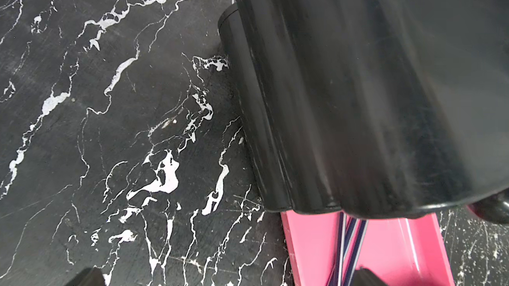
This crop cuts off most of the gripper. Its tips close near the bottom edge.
[request] Is the gripper more to the left than the pulled-out pink plastic drawer @ <402, 251> is? Write 1 for yes and 0 for no.
[reply] 1
[request] how much further forward from the jaw tips to the black knob @ <505, 207>
(Unit: m)
[reply] Roughly 0.052 m
[request] What distance along the pointing axis separates the jaws from the pulled-out pink plastic drawer @ <402, 251> (m)?
[reply] Roughly 0.146 m
[request] How far should the hand move laterally to line up with the black knob @ <505, 207> (m)?
[reply] 0.157 m to the right
